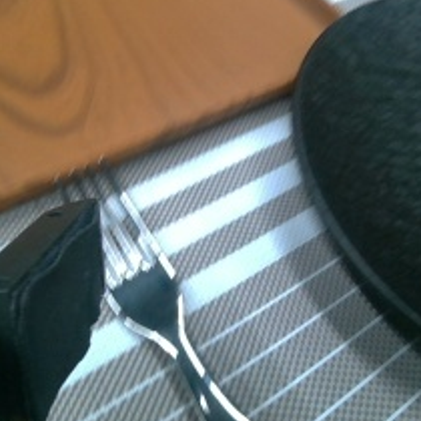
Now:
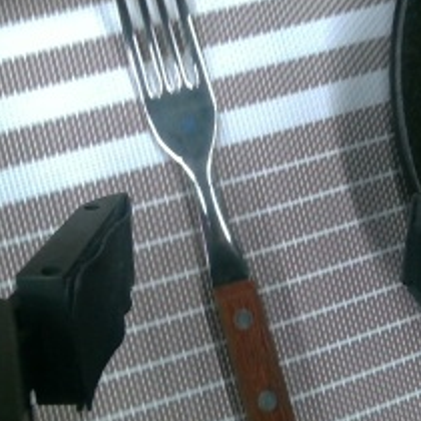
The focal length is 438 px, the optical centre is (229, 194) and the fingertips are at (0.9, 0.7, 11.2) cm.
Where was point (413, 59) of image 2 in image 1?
[327, 184]
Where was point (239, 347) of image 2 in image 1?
out of view
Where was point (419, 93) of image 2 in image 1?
[344, 209]
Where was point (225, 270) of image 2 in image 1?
out of view
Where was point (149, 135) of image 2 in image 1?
[118, 323]
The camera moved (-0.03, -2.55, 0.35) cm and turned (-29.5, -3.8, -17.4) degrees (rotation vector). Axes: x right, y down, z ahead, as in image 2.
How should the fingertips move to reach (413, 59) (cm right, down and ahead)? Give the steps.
In image 1: (327, 184)
Lens distortion: small
With the camera's turn undone = (327, 184) rotated by (29.5, 3.8, 17.4) degrees = (411, -23)
Parallax in y = -23 - 59 = -82 px
Pixels from centre = -23 - 194 = -217 px
Depth = (focal length · move down - pixels from centre · move ahead) / parallax = (438 · (-2.55) - (-217) · 0.35) / (-82) = (-1116.9 - (-75.95)) / (-82) = -1040.95 / (-82) = 12.7 cm
Right of the camera = (x - centre x) · depth / focal length = (413 - 229) · 12.7 / 438 = 5.3 cm
Down from the camera = (y - centre y) · depth / focal length = (59 - 194) · 12.7 / 438 = -3.9 cm
Offset = (right, down, depth) - fingertips = (5.3, -3.9, 12.7) - (0.9, 0.7, 11.2) = (4.4, -4.6, 1.5) cm
Between the fingers? no
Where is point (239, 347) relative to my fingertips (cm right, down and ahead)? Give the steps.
In image 1: out of view, so can't triangulate
Depth ≈ 13.5 cm
Right of the camera = (x - centre x) · depth / focal length = (239 - 229) · 13.5 / 438 = 0.3 cm
Down from the camera = (y - centre y) · depth / focal length = (347 - 194) · 13.5 / 438 = 4.7 cm
Offset = (right, down, depth) - fingertips = (0.3, 4.7, 13.5) - (0.9, 0.7, 11.2) = (-0.6, 4.0, 2.3) cm
Between the fingers? no
